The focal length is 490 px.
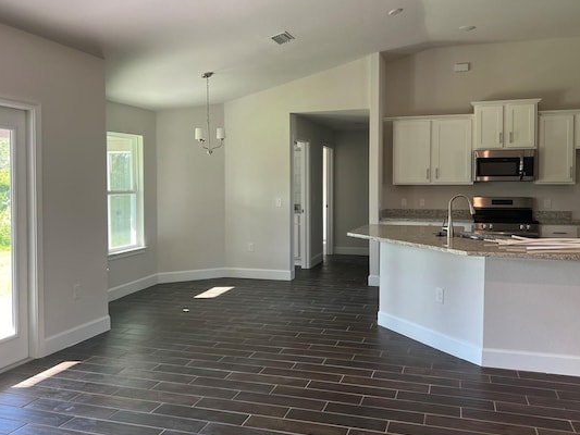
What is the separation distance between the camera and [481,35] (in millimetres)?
6020

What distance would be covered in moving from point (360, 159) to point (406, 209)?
253 centimetres

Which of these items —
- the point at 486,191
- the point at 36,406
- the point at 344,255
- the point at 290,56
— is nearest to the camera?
the point at 36,406

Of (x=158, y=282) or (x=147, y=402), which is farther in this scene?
(x=158, y=282)

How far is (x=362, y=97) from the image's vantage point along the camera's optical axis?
6.44 metres

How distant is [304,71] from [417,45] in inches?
59.6

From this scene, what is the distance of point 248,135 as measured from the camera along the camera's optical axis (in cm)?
689

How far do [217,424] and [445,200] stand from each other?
4.92 metres

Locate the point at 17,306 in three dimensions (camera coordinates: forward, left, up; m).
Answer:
(3.78, 2.08, -0.68)

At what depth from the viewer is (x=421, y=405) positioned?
10.0ft

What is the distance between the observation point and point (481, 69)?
6501mm

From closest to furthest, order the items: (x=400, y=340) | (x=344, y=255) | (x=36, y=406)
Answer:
(x=36, y=406), (x=400, y=340), (x=344, y=255)

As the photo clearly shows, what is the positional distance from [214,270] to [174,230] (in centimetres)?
83

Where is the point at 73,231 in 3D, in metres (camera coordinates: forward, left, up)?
(4.18, 1.84, -0.11)

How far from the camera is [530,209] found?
639cm

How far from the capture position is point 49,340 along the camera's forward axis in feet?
13.1

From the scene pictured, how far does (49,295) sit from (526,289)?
368cm

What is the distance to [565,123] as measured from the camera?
5.97 metres

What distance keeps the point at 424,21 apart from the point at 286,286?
3.66m

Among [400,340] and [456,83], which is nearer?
[400,340]

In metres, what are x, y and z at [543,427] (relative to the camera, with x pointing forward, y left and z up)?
(2.76, -1.41, -1.17)

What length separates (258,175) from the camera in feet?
22.7
